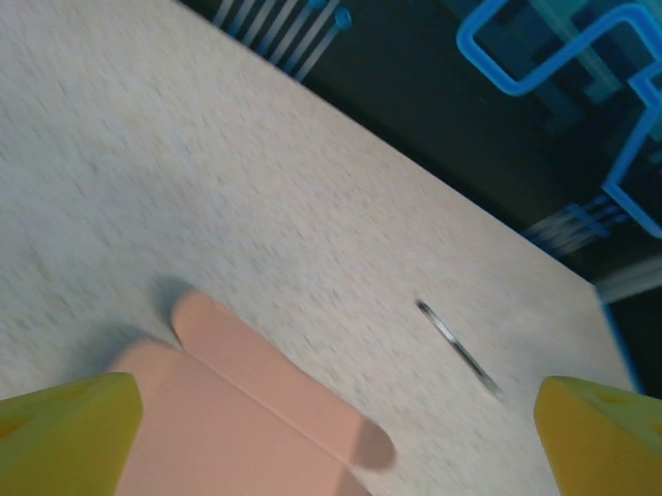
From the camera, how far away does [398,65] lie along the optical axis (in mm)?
492

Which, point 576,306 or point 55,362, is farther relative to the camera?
point 576,306

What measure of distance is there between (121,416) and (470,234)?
0.561m

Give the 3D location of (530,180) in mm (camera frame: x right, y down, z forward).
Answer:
(317, -107, 637)

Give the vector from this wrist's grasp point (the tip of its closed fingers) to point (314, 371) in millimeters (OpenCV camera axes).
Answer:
(-14, 61, 217)

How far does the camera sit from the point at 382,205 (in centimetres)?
47.7

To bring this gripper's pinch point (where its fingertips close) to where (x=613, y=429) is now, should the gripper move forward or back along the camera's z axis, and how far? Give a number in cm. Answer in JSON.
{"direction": "back", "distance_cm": 2.5}

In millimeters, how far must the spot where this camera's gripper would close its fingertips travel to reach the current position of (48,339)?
196

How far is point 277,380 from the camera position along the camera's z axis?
0.940ft

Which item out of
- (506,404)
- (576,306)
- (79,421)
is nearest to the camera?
(79,421)

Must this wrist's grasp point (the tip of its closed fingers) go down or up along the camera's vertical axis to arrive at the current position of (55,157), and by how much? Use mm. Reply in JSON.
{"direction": "up", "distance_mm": 93}

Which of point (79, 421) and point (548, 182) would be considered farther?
point (548, 182)

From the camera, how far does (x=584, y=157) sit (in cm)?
59.7

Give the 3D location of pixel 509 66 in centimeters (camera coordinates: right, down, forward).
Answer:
(21.9, -22.2, 49.0)

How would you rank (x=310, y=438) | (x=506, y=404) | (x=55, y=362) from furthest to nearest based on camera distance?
(x=506, y=404)
(x=310, y=438)
(x=55, y=362)

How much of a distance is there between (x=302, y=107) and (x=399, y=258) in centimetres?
20.8

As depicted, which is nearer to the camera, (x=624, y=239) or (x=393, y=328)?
(x=393, y=328)

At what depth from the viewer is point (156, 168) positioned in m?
0.306

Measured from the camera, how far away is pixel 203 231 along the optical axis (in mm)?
306

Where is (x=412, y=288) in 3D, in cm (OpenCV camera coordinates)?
(8.8, 4.5, 43.6)

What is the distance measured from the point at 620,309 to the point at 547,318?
354 millimetres

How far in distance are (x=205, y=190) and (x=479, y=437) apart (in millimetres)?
346

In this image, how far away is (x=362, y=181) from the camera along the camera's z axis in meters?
0.475

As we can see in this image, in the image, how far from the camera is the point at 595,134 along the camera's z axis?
565 mm

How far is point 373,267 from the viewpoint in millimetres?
413

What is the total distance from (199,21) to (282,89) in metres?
0.110

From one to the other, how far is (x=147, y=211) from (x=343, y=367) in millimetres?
193
